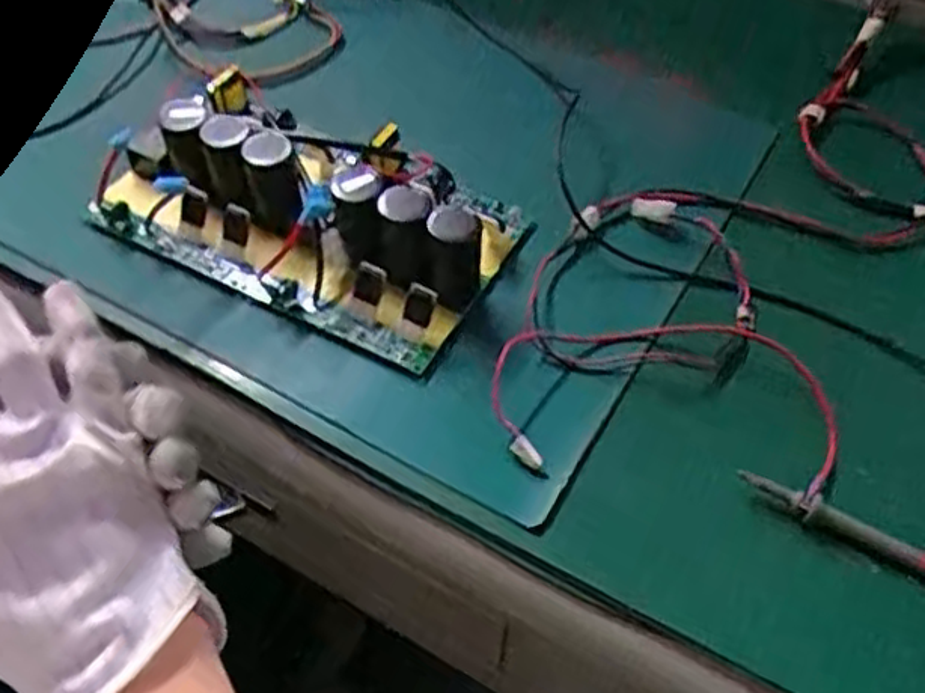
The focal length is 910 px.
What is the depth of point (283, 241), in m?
0.515
